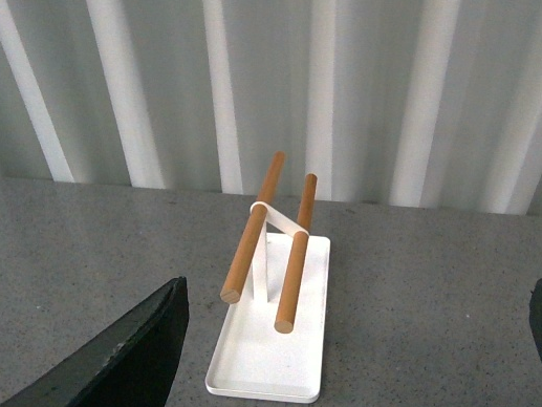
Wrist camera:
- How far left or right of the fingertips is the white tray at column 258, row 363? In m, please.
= left by 0.067
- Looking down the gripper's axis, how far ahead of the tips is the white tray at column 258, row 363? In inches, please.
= 8.1
